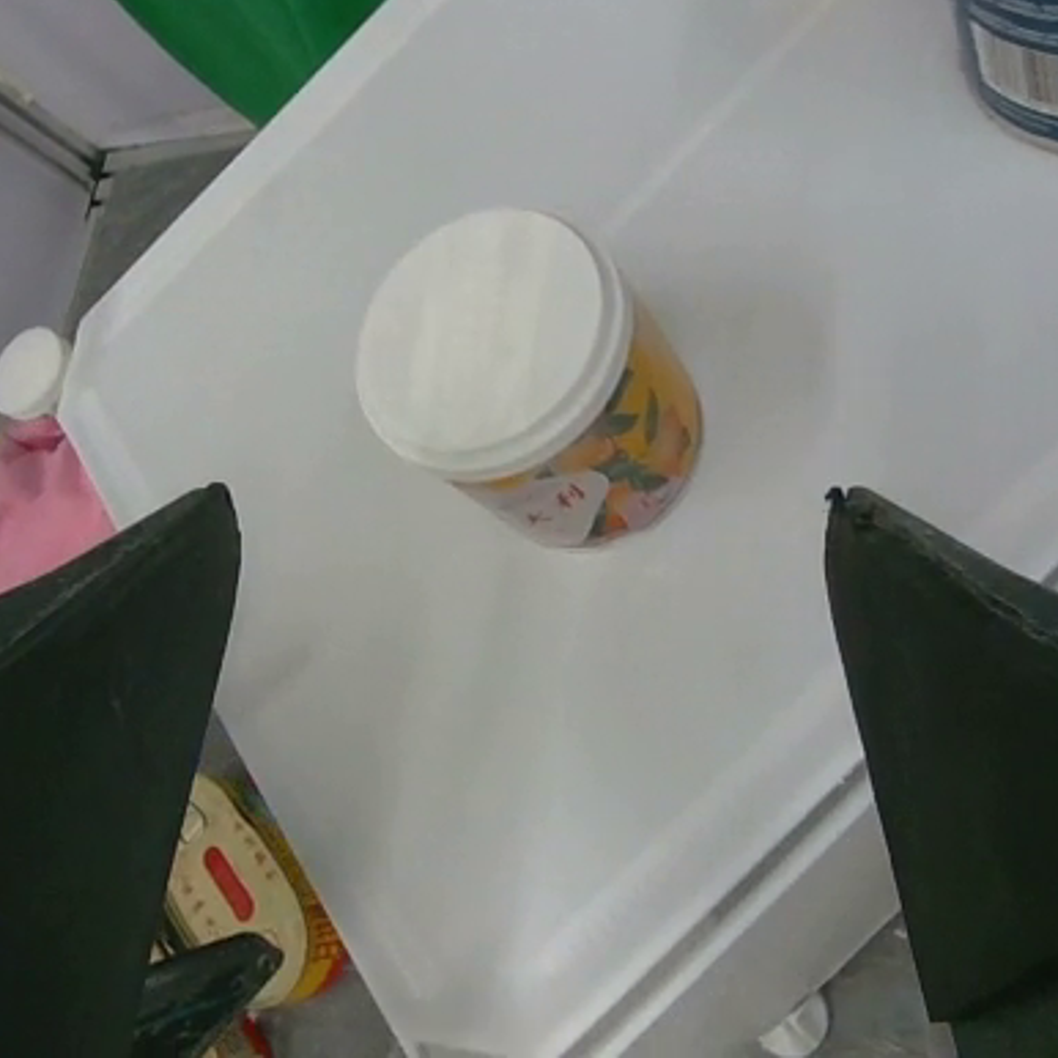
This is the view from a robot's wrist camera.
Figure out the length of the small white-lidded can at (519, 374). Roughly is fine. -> 89 mm.
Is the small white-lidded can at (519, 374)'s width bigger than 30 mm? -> Yes.
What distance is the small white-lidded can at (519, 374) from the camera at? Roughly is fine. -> 229 mm.
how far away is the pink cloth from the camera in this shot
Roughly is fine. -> 739 mm.
